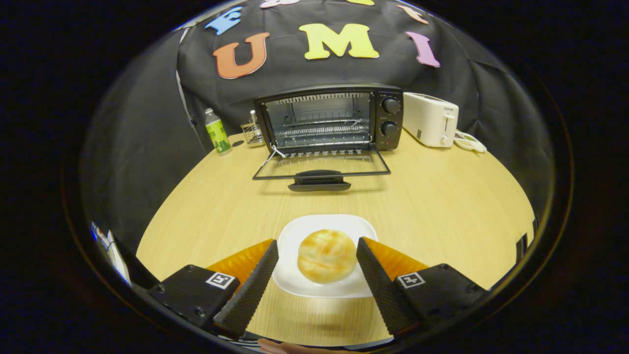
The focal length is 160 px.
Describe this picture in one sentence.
A two-fingered gripper is poised around a white plate holding a round, flat piece of bread-like food on a wooden table, with an open black toaster oven, a white appliance and a green-labelled bottle behind it and colorful letters on a dark cloth backdrop.
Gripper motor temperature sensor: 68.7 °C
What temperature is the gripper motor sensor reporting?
The gripper motor sensor reports 68.7 °C.
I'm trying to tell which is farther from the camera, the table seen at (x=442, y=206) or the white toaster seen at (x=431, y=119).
The white toaster.
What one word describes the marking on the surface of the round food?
Grid
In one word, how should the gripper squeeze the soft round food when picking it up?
Gently
